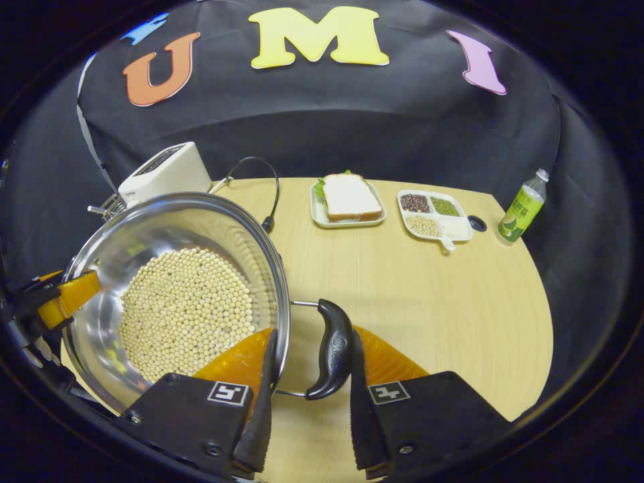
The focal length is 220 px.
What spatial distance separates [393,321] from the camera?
28.4 centimetres

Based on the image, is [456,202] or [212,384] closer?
[212,384]

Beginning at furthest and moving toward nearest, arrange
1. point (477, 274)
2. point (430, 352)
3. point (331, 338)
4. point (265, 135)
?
point (265, 135)
point (477, 274)
point (430, 352)
point (331, 338)

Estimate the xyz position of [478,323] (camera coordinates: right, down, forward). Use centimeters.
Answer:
(26.3, 14.8, 26.4)

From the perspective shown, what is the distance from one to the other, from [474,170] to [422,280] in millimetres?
551

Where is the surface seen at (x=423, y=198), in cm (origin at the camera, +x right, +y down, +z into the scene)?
(24.0, -11.6, 46.1)

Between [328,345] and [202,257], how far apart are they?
0.188 metres

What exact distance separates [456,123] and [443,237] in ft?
1.406

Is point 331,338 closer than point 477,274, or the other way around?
point 331,338

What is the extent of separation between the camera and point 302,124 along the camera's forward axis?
0.513 metres

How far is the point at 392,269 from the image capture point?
349 millimetres

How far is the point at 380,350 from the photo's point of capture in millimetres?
106

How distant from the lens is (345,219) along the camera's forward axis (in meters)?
0.404

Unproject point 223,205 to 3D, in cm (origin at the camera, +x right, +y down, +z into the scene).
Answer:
(-9.3, -3.9, 18.8)

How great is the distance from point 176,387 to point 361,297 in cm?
29.0

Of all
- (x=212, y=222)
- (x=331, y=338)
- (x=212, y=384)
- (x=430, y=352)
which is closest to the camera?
(x=212, y=384)

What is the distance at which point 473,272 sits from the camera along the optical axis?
332 millimetres

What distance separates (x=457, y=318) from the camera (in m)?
0.275

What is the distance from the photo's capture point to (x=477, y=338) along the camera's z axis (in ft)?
0.805

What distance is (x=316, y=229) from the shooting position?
415 millimetres

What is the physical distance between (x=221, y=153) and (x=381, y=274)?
0.596 meters

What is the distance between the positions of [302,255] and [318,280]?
0.062 m

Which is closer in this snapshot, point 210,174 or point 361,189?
point 361,189
